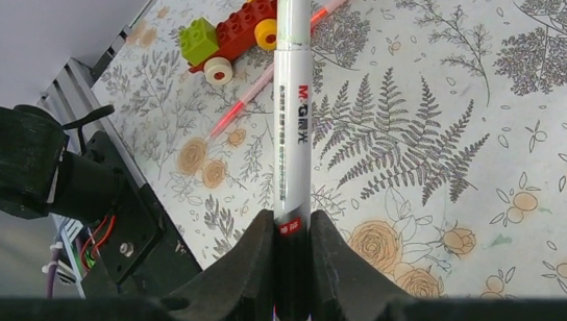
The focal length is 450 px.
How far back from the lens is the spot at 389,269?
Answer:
Roughly 28.9 centimetres.
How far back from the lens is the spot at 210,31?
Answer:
Roughly 43.6 centimetres.
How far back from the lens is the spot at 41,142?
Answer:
Roughly 39.5 centimetres.
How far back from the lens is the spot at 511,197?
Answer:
Roughly 26.2 centimetres.
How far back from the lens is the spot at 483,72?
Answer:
Roughly 30.1 centimetres.
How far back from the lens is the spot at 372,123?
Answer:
Roughly 33.7 centimetres.
